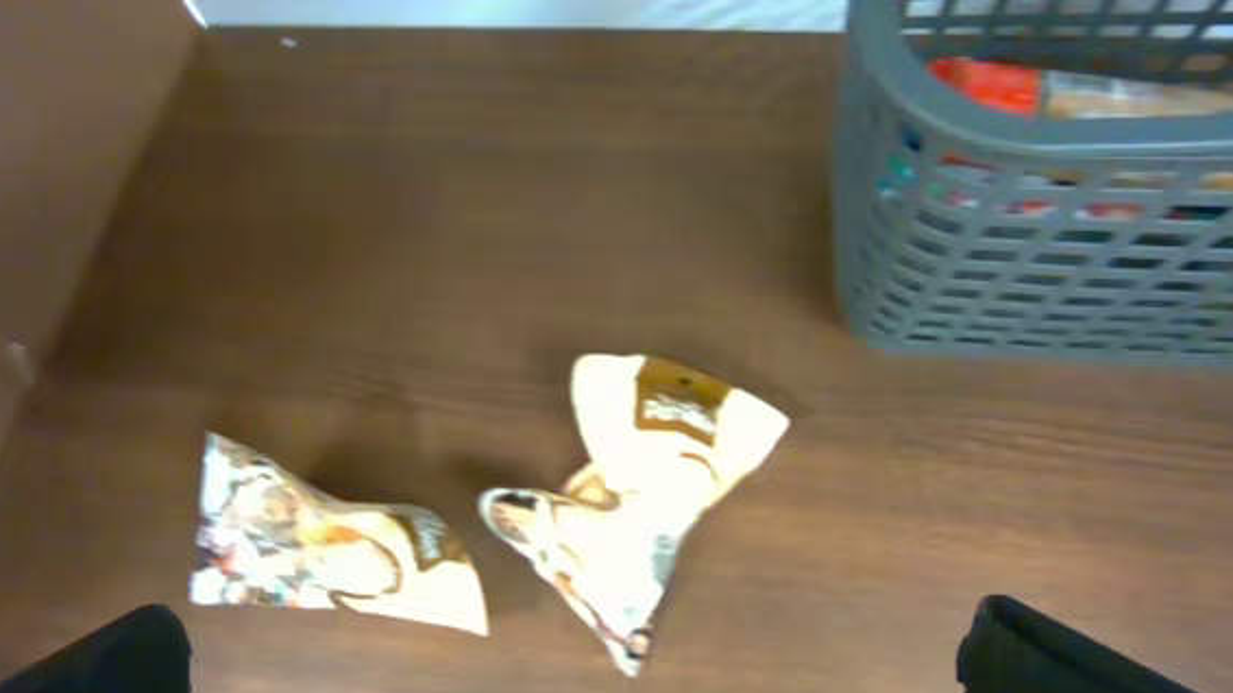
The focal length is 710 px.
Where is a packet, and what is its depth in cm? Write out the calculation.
Position in the image: (312, 552)
Edge pixels: (201, 518), (463, 546)
Span in pixels = sqrt((463 - 201)^2 + (546 - 518)^2) = 263 px
Physical span: about 18.0 cm
Distance from the camera = focal length * physical span / span in pixels = 710 * 18.0 / 263 = 48.6 cm
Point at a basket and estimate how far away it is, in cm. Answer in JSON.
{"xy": [1053, 238], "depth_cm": 34.8}
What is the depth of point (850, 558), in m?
0.483
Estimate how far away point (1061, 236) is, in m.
0.351
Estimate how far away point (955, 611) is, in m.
0.464
